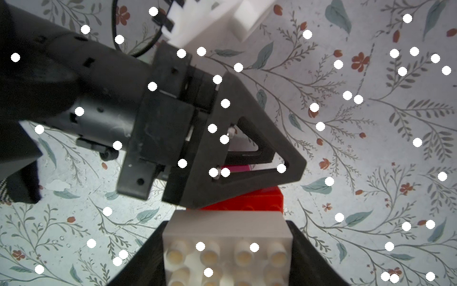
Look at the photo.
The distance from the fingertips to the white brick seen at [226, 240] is 2.5 cm.
